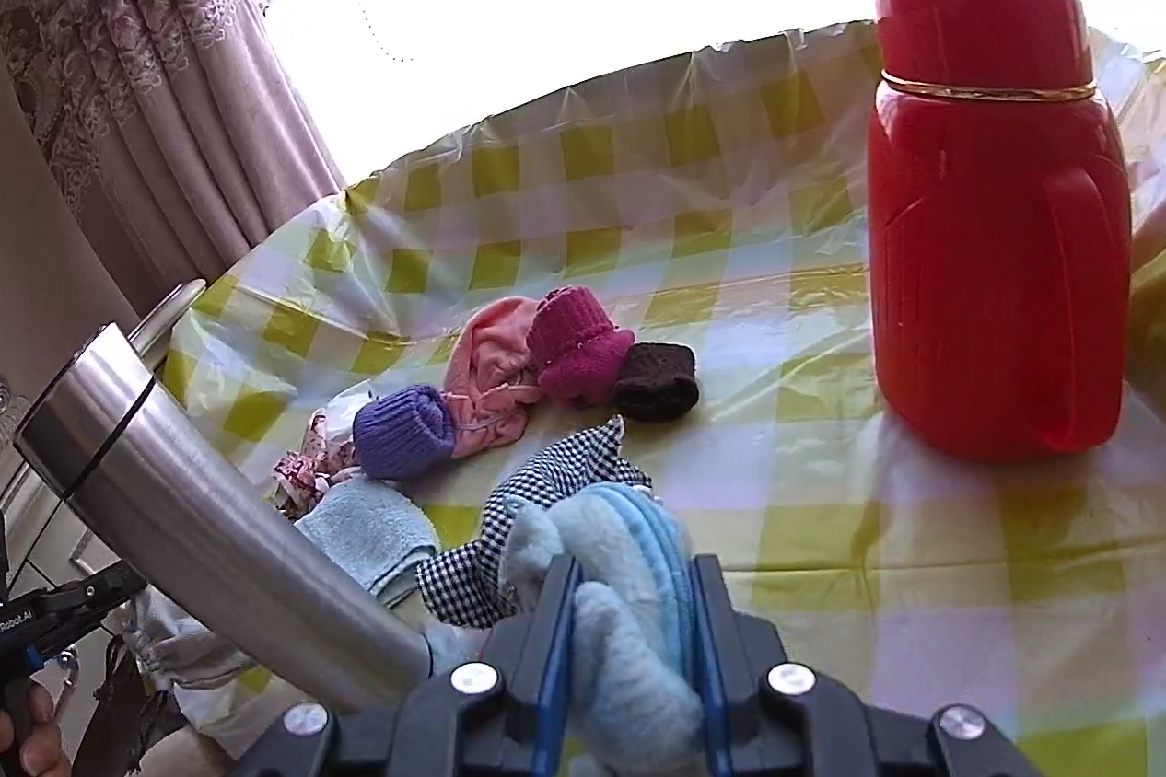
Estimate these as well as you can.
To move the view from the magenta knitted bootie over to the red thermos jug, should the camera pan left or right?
right

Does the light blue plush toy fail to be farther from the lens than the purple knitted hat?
yes

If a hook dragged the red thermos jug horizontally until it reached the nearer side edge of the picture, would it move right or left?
right

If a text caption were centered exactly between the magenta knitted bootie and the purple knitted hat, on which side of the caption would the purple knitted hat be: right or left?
left

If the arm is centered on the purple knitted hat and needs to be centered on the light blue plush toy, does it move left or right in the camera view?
right

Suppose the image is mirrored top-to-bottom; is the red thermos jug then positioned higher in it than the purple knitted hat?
no

